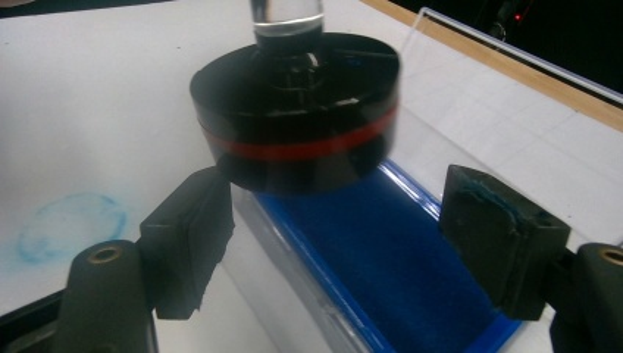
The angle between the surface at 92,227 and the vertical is 89°.
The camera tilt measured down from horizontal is 46°.
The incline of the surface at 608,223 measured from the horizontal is 0°.
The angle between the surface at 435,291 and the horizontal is 1°.
